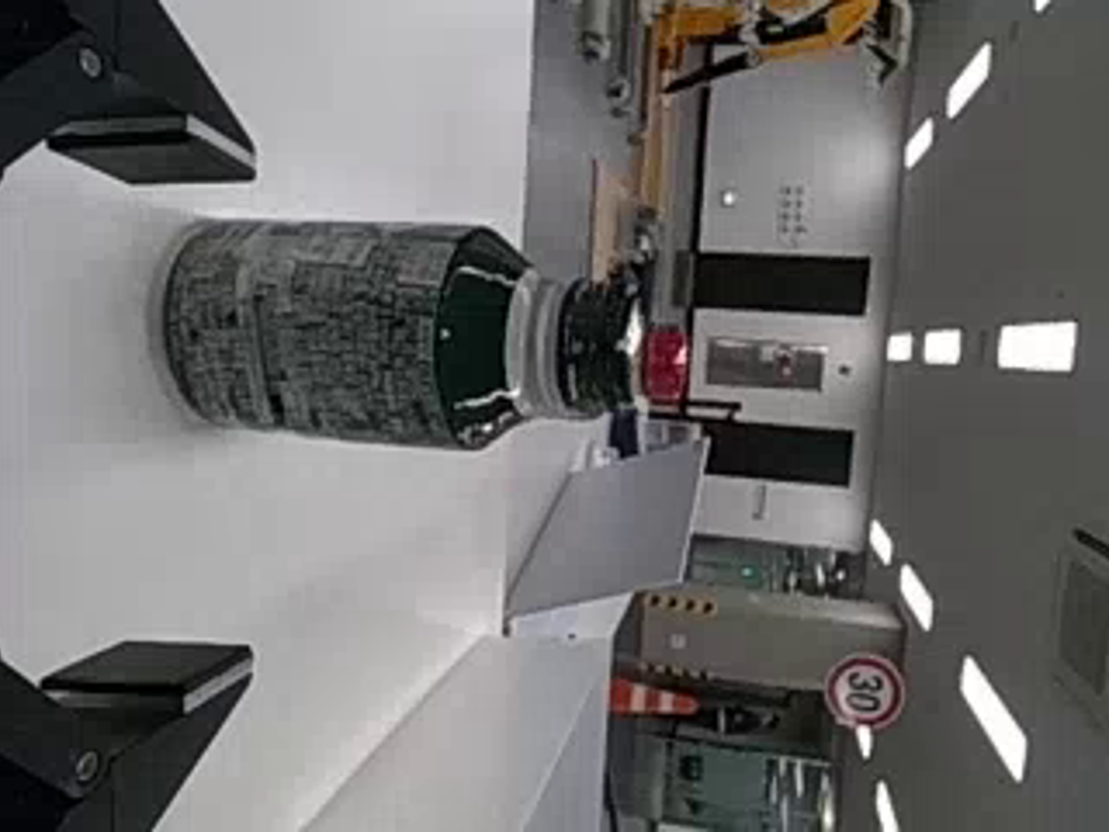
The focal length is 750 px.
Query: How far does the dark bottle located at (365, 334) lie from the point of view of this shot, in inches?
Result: 7.8
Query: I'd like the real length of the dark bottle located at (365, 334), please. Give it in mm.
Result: 135
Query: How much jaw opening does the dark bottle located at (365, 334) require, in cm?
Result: 6.0
